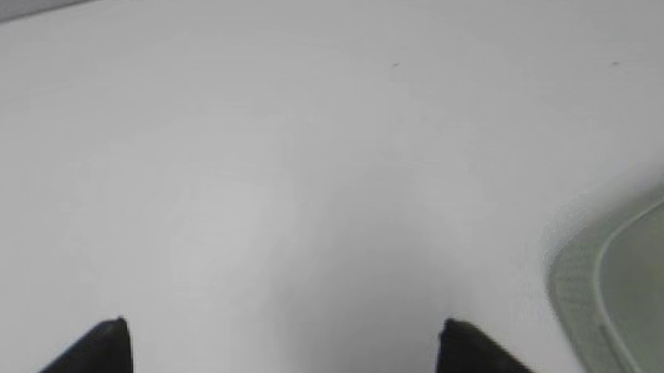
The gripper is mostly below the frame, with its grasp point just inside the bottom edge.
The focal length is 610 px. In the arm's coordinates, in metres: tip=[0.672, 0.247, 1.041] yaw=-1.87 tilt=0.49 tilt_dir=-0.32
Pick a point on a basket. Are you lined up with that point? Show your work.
Basket: at (613, 322)
Where the gripper would land: (269, 306)
Error right in the image: about 0.162 m
Error up in the image: about -0.003 m
Image right, in the arm's axes = (cos(yaw), sin(yaw)) = (cos(-1.87), sin(-1.87)) = (-0.295, -0.956)
Image up, in the arm's axes = (-sin(yaw), cos(yaw)) = (0.956, -0.295)
Move = error right * image right + error up * image up = 0.162 * (-0.295, -0.956) + (-0.003) * (0.956, -0.295) = (-0.051, -0.154) m
Target = tip + move = (0.672, 0.247) + (-0.051, -0.154) = (0.621, 0.093) m
Length of the move = sqrt((-0.051)^2 + (-0.154)^2) = 0.162 m
Lined up (within 0.02 m)? 0.162 >= 0.02, so no
